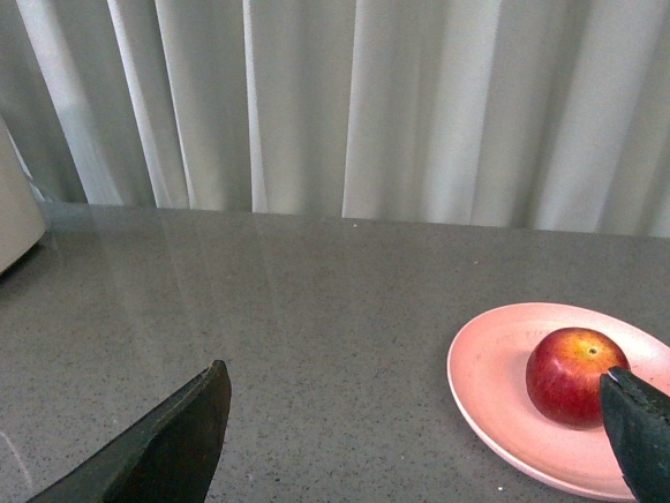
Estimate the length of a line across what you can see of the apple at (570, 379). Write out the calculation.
True size ≈ 8.1 cm
Endpoints: (550, 419), (595, 331)
Size in the image = √((595 - 550)² + (419 - 331)²) = 99 px
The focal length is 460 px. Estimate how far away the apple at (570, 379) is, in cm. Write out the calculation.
Distance = focal length · true size / size in the image = 460 · 8.1 / 99 = 37.6 cm
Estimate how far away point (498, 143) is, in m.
0.660
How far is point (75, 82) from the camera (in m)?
0.677
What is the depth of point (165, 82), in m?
0.671
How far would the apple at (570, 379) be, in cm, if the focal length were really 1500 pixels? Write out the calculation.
Distance = focal length · true size / size in the image = 1500 · 8.1 / 99 = 122.7 cm
